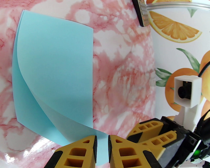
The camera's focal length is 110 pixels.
In which lateral direction, left or right, does the paper near (54, 65) sit relative to the gripper?
Left.
What is the remaining forward travel for the fingers to reach the paper near (54, 65)? In centimetres, please.
4.0 cm.
Is it an upward or downward move in the gripper's image to point at the paper near (54, 65)?
Up.
